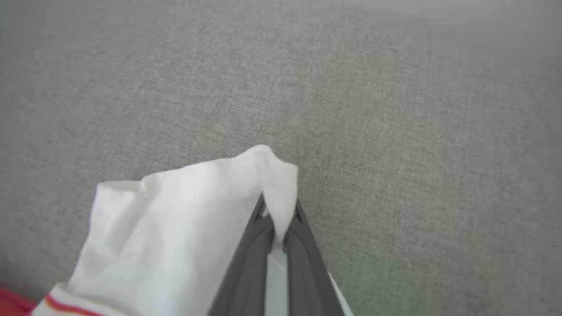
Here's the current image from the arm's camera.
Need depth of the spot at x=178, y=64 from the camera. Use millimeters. 164 millimeters
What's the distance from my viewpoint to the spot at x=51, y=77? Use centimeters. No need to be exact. 17 centimeters
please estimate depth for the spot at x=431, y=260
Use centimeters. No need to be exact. 11 centimeters
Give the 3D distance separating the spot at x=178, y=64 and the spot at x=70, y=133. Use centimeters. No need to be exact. 9 centimeters
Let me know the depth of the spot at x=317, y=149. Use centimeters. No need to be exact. 13 centimeters
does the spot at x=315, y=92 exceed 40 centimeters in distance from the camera nope
